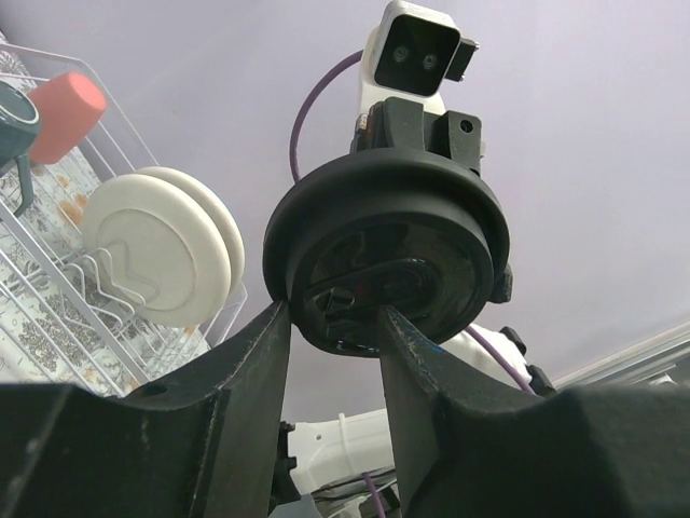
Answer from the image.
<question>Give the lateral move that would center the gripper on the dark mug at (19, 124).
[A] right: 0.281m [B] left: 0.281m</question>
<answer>[B]</answer>
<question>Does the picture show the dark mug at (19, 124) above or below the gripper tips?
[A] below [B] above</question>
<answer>[B]</answer>
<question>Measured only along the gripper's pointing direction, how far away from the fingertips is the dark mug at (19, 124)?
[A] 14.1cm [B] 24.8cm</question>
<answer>[B]</answer>
